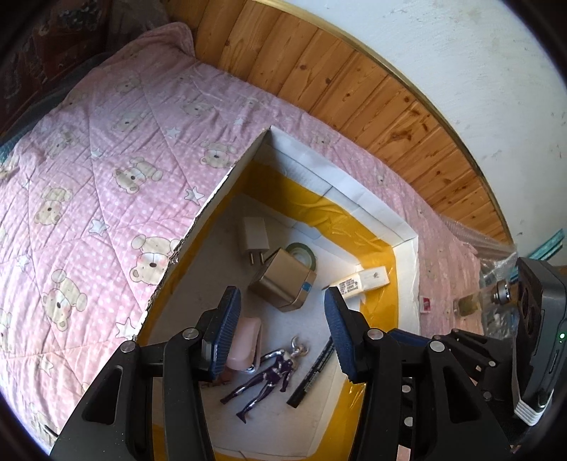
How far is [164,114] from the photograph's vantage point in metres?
0.292

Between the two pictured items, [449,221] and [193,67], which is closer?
[193,67]

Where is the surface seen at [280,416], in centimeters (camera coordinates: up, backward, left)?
(-20.8, -18.7, 0.0)

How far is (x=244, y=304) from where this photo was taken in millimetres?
232

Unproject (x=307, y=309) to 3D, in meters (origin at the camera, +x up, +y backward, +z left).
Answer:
(-0.094, -0.264, -0.034)

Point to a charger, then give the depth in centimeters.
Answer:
[253, 235], 25.2 centimeters

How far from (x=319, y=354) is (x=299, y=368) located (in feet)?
0.106

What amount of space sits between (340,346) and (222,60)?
602mm

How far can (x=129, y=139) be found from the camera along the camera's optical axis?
0.805 ft

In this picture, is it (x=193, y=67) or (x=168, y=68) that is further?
(x=193, y=67)

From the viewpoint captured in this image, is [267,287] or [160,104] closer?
[267,287]

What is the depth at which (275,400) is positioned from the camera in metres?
0.194

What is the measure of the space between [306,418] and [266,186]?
0.291m

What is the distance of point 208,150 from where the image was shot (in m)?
0.300

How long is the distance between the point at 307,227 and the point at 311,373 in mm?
187

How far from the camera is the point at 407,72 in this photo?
0.325 m

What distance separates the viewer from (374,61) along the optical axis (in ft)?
1.083

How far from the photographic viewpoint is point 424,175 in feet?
1.727
